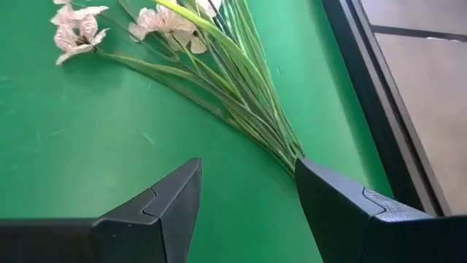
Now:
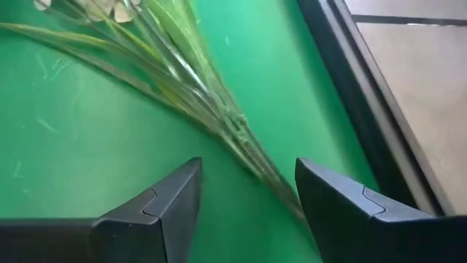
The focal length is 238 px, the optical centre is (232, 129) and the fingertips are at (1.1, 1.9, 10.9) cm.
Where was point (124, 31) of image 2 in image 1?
[201, 65]
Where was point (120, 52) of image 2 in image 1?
[197, 83]
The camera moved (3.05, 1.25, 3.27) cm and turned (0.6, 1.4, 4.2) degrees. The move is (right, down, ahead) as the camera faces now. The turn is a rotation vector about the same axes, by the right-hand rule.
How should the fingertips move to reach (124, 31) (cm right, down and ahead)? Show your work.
In image 1: (201, 65)
Lens distortion: small
Corrected for the turn = (201, 65) rotated by (-0.6, -1.4, -4.2) degrees = (191, 70)
Shift in x = 191 − 124 = 67 px
Pixels from centre = 191 − 232 = -41 px
Depth = (focal length × move right − pixels from centre × move ahead) / shift = (238 × 3.05 − (-41) × 3.27) / 67 = (725.9 − (-134.07)) / 67 = 859.97 / 67 = 12.8 cm
Right of the camera = (x − centre x) × depth / focal length = (124 − 232) × 12.8 / 238 = -5.8 cm
Down from the camera = (y − centre y) × depth / focal length = (31 − 129) × 12.8 / 238 = -5.3 cm
From the fingertips = (right, down, depth) − fingertips = (-5.8, -5.3, 12.8) − (1.1, 1.9, 10.9) = (-6.9, -7.2, 1.9) cm
Would closing now pinch that exact spot? no
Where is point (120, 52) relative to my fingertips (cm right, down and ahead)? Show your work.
In image 1: (197, 83)
Lens distortion: small
Corrected for the turn = (197, 83) rotated by (-0.6, -1.4, -4.2) degrees = (188, 88)
Shift in x = 188 − 120 = 68 px
Pixels from centre = 188 − 232 = -44 px
Depth = (focal length × move right − pixels from centre × move ahead) / shift = (238 × 3.05 − (-44) × 3.27) / 68 = (725.9 − (-143.88)) / 68 = 869.78 / 68 = 12.8 cm
Right of the camera = (x − centre x) × depth / focal length = (120 − 232) × 12.8 / 238 = -6.0 cm
Down from the camera = (y − centre y) × depth / focal length = (52 − 129) × 12.8 / 238 = -4.1 cm
From the fingertips = (right, down, depth) − fingertips = (-6.0, -4.1, 12.8) − (1.1, 1.9, 10.9) = (-7.1, -6.0, 1.9) cm
Would closing now pinch that exact spot? no
